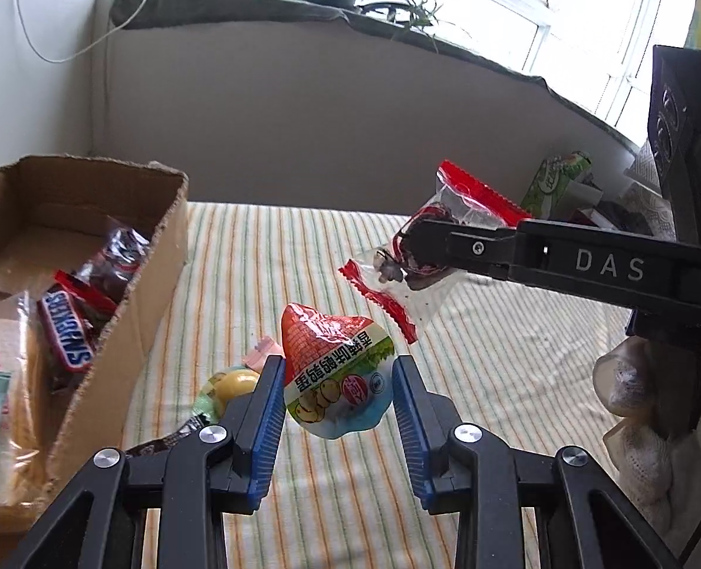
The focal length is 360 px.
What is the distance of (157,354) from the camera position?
0.181 metres

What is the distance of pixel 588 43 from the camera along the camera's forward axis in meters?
1.311

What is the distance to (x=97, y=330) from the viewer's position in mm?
155

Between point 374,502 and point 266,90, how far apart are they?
0.671 m

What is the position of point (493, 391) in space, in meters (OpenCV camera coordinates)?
(0.098, 0.074, 0.227)

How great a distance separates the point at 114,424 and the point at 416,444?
0.430 feet

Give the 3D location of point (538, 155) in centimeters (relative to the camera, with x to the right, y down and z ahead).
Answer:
(52.4, -35.1, 86.5)

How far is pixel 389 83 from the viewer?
25.39 inches

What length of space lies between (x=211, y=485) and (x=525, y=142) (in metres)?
0.995

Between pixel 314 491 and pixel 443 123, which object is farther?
pixel 443 123

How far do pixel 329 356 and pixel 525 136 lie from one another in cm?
93.1

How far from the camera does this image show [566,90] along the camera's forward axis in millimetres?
1532

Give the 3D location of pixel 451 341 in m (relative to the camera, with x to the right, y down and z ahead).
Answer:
(0.073, 0.042, 0.252)

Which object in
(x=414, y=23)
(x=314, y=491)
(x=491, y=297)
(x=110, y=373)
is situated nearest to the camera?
(x=110, y=373)

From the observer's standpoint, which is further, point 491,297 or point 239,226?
point 491,297

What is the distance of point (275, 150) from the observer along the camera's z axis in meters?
0.690

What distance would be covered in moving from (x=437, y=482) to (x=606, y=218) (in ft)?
3.666

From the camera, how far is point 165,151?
629 mm

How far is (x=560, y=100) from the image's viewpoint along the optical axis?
747 mm

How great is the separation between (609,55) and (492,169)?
62.44 inches

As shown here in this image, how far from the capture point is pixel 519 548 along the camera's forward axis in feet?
0.145

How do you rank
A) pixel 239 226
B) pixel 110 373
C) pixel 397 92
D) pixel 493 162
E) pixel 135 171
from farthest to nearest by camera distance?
1. pixel 493 162
2. pixel 397 92
3. pixel 239 226
4. pixel 135 171
5. pixel 110 373

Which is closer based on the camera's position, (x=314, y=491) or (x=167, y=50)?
(x=314, y=491)
